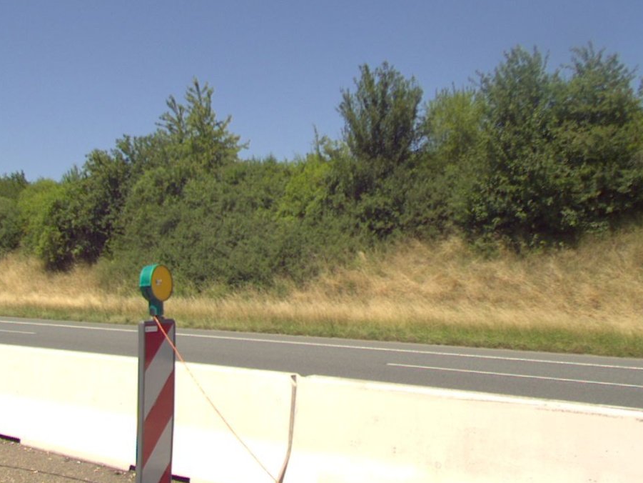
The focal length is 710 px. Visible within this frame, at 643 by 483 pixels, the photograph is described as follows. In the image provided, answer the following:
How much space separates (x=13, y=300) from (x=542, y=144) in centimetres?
2853

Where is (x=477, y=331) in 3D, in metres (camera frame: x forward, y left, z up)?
(21.84, -4.51, -2.60)

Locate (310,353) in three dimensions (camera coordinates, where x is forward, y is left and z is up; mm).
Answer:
(17446, 295, -2650)

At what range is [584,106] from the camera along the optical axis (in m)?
27.6

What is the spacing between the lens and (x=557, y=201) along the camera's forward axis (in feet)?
90.4

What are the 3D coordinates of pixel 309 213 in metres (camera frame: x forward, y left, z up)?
(32.50, 0.62, 1.22)

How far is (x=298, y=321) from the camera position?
25.1 metres

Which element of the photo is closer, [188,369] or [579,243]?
[188,369]

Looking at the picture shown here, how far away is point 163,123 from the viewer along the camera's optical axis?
4104cm

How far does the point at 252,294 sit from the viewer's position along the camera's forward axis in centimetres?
2998

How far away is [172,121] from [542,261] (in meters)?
23.3

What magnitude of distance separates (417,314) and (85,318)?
15.2 metres

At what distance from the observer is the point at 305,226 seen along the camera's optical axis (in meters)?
32.1

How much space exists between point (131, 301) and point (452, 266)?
42.8 feet

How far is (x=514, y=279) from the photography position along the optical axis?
26235 mm

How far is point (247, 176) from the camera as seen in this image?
36122mm

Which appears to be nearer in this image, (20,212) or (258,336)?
(258,336)

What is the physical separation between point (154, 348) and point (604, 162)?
19452 millimetres

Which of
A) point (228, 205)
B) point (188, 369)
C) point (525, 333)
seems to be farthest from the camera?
point (228, 205)

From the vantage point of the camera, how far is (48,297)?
124ft

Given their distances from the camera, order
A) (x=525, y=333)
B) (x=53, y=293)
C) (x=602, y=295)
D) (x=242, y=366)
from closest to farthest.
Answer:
(x=242, y=366), (x=525, y=333), (x=602, y=295), (x=53, y=293)

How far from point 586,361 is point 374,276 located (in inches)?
486
